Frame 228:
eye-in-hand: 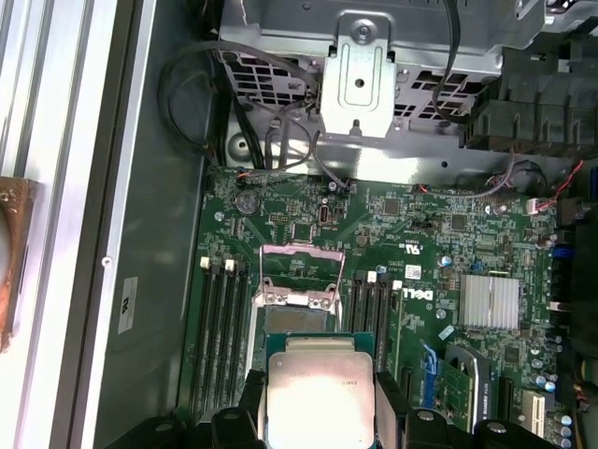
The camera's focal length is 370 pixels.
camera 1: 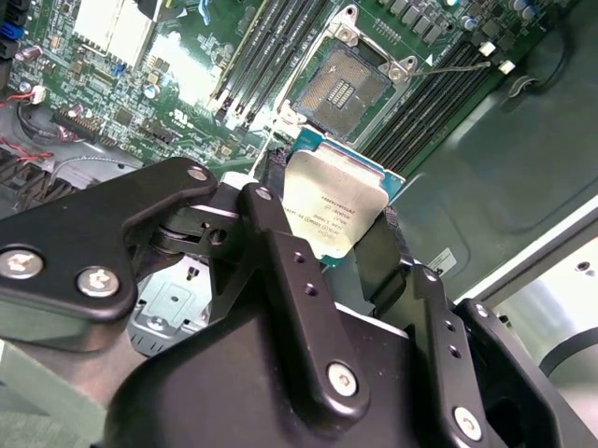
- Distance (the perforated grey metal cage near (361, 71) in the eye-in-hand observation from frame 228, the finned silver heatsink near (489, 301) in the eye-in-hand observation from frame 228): 20.7 cm
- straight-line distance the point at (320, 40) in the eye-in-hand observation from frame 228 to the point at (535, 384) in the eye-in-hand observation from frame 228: 31.8 cm
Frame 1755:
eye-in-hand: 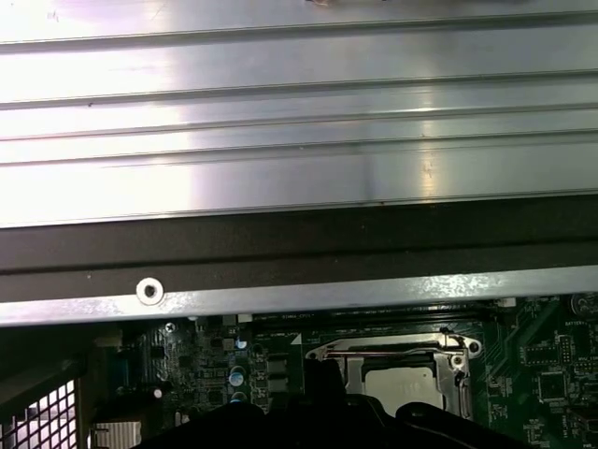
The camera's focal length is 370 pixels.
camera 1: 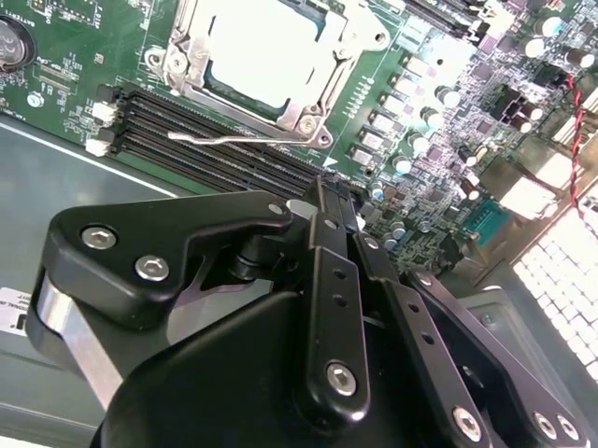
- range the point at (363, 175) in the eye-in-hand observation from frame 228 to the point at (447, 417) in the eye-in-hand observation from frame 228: 20.3 cm
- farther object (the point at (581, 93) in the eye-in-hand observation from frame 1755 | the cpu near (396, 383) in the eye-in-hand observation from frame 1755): The point at (581, 93) in the eye-in-hand observation from frame 1755
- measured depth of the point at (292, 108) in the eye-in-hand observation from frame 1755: 24.4 cm
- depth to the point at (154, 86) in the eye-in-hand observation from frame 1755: 24.4 cm
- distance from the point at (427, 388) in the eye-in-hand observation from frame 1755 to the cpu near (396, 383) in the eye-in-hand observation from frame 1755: 1.8 cm
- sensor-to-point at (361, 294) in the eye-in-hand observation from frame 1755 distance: 6.8 cm
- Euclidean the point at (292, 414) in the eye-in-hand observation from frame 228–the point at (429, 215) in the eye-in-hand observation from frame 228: 22.5 cm
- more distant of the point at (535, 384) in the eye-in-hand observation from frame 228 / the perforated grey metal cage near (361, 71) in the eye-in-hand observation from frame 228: The point at (535, 384) in the eye-in-hand observation from frame 228
